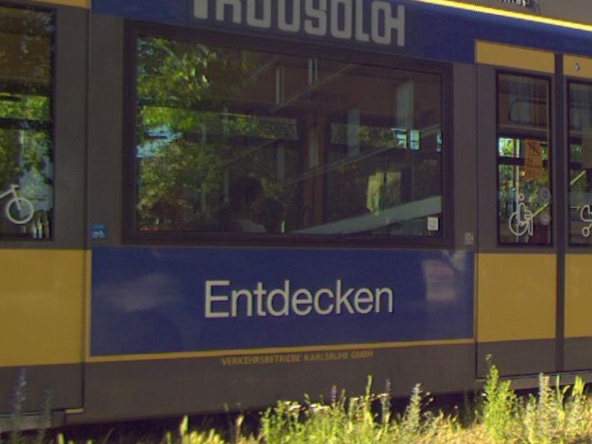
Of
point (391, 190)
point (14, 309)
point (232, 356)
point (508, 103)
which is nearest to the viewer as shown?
point (14, 309)

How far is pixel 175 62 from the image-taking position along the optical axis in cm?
797

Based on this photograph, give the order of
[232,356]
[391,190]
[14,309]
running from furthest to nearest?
[391,190]
[232,356]
[14,309]

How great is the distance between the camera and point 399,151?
615 cm

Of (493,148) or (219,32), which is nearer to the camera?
(219,32)

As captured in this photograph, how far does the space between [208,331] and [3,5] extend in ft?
6.86

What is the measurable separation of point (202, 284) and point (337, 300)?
0.92 meters

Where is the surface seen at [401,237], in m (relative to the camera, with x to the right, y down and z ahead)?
(0.73, 0.10, 6.14)

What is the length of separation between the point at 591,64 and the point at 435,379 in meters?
2.70

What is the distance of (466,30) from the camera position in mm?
6436

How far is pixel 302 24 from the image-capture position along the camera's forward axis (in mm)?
5819

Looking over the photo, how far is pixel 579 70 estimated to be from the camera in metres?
6.87

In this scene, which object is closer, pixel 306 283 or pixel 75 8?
pixel 75 8

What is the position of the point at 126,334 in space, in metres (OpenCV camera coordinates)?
(-0.96, 0.63, 5.43)

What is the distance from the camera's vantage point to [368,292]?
19.8ft

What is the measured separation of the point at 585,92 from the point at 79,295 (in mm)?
4020

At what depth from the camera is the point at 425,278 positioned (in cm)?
623

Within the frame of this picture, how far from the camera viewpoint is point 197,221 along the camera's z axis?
561 centimetres

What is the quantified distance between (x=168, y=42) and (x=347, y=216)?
262cm

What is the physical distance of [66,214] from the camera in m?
5.24

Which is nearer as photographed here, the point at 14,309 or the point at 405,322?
the point at 14,309

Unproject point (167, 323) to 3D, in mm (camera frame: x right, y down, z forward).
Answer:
(-742, 577, 5509)

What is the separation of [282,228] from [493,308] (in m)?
1.75
